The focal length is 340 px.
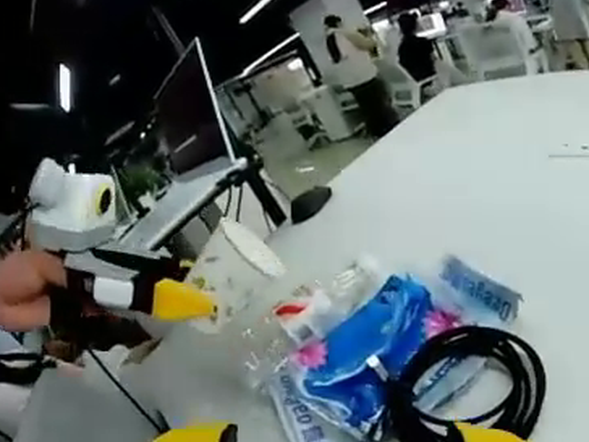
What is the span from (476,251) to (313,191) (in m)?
0.37

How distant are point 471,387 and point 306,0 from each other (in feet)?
18.47

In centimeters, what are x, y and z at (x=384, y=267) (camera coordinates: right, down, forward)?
(10.2, 5.3, 37.7)

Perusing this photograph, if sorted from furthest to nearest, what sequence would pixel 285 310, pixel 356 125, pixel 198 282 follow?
pixel 356 125 > pixel 285 310 > pixel 198 282

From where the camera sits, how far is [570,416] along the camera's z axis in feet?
0.43

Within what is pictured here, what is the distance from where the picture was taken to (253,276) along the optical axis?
251mm

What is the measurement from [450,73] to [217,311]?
3.14m

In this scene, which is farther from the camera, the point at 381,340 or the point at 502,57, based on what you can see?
the point at 502,57

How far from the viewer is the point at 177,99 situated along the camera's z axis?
66.0 centimetres

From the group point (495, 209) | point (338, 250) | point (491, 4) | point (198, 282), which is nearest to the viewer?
point (198, 282)

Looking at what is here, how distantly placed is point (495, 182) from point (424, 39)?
111.57 inches

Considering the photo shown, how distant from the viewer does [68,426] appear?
25.6 centimetres

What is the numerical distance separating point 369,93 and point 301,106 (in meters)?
1.43

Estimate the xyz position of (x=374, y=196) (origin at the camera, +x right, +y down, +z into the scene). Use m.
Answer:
(0.132, -0.042, 0.558)

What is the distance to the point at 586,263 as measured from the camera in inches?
8.61

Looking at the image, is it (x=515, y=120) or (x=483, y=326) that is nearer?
(x=483, y=326)

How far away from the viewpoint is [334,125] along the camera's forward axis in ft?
13.40

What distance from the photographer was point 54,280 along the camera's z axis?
231 millimetres

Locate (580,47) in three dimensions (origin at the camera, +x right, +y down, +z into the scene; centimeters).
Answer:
(207.2, -144.1, 166.4)

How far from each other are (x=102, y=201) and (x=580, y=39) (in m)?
2.97

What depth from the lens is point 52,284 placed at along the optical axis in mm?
234

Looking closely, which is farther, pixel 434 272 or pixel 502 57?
pixel 502 57

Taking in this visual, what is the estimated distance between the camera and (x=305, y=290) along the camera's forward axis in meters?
0.32
